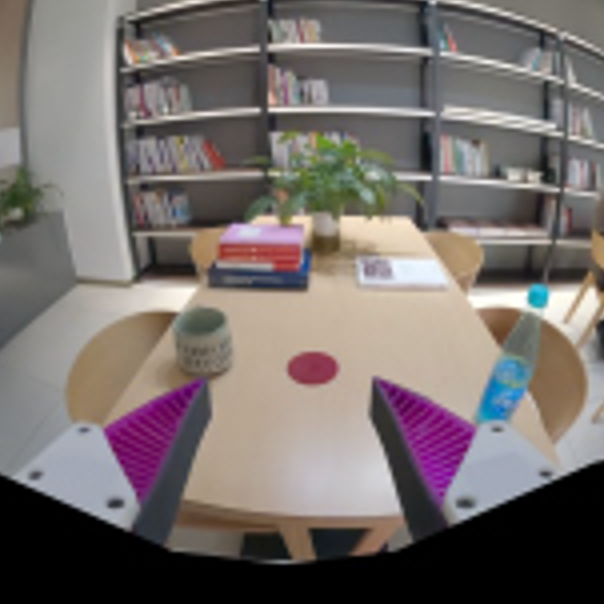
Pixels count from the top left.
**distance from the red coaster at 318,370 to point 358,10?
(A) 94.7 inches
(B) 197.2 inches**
A

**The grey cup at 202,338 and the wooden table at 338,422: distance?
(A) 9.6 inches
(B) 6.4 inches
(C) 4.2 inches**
A

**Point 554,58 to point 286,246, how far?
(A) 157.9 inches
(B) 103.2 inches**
B

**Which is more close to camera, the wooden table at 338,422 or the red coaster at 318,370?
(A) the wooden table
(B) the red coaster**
A

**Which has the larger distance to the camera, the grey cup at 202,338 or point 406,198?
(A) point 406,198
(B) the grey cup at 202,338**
A

